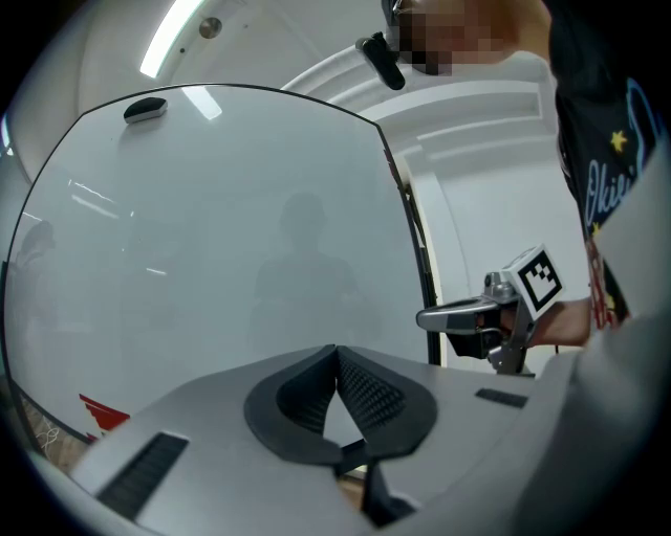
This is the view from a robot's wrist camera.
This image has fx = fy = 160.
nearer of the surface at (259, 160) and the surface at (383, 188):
The surface at (259, 160)
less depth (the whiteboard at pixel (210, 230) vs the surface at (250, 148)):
The whiteboard at pixel (210, 230)
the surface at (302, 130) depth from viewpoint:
31.0 cm
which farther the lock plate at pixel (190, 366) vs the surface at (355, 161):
Lock plate not found
